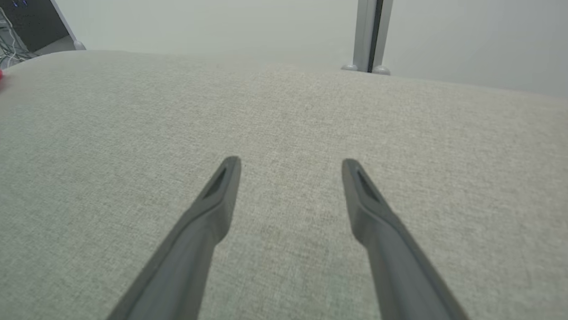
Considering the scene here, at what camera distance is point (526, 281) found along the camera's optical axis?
0.118 meters

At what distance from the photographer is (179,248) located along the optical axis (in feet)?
0.227

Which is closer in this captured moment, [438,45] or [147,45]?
[438,45]

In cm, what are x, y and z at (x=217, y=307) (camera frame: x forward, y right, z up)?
(12.5, -3.2, -7.0)

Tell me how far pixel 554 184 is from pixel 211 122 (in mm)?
260

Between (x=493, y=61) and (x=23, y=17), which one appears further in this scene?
(x=23, y=17)

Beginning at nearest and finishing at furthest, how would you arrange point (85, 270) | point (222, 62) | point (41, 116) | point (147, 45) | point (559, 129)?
point (85, 270) < point (559, 129) < point (41, 116) < point (222, 62) < point (147, 45)

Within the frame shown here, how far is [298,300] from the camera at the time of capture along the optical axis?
0.403 feet

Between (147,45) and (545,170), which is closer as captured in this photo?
(545,170)

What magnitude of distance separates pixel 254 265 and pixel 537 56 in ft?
1.997

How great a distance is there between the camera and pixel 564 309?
0.108m

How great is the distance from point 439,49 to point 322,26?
0.801 feet

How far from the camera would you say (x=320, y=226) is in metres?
0.148

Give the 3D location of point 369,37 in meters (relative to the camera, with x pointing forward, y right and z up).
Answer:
(0.533, 0.182, 0.262)

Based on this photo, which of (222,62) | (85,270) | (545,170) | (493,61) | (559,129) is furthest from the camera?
(493,61)

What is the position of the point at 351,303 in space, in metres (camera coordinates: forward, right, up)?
(0.120, 0.031, -0.067)

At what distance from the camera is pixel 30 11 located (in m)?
1.622

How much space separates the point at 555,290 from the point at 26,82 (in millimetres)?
585

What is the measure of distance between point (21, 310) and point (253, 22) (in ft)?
2.056

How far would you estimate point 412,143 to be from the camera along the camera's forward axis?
192 millimetres

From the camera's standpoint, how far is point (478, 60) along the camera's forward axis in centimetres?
47.3

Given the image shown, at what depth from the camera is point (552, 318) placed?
0.348ft

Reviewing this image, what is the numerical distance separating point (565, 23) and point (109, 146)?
67.3 centimetres
